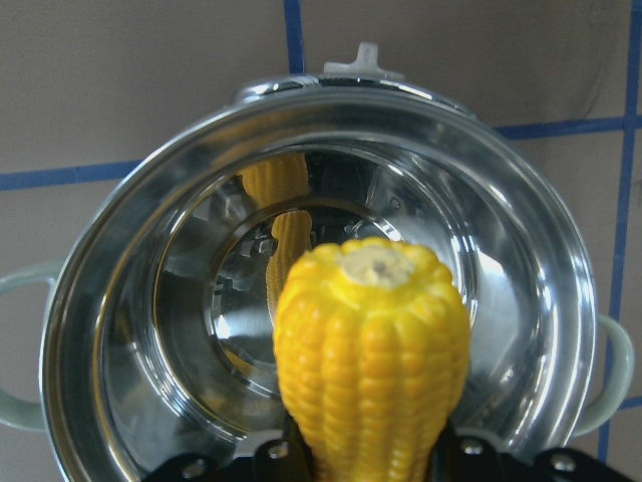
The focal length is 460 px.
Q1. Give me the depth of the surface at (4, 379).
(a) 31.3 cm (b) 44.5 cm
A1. (a) 31.3 cm

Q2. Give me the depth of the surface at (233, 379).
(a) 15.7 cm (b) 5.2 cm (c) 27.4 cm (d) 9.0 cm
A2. (c) 27.4 cm

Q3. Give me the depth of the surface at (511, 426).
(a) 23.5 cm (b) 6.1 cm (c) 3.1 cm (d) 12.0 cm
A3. (a) 23.5 cm

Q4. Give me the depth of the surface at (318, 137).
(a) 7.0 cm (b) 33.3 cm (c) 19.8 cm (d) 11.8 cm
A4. (c) 19.8 cm

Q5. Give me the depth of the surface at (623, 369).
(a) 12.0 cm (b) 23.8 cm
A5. (b) 23.8 cm

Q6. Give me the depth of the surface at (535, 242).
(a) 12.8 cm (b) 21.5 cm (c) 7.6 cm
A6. (b) 21.5 cm

